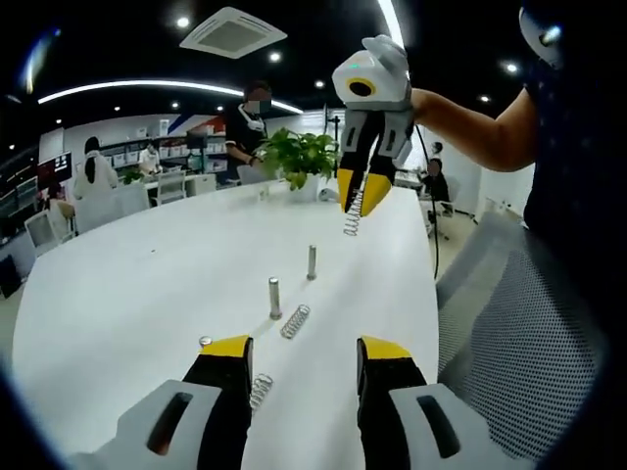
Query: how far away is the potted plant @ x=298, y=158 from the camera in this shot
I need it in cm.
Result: 78.1
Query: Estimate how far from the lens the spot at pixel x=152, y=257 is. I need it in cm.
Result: 37.9
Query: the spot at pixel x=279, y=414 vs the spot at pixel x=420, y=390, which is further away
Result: spot at pixel x=279, y=414
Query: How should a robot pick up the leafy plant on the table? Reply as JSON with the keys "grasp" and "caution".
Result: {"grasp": "Hold it by the pot and keep it upright", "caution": "Avoid pulling on or crushing the leaves"}
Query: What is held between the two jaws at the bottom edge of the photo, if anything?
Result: Nothing, the jaws are open.
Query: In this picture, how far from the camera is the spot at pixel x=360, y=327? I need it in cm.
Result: 23.9
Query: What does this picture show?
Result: A wide-angle view of an office with a large white table holding small metal parts and a leafy plant, while a person's arm reaches over it and other people are in the background.
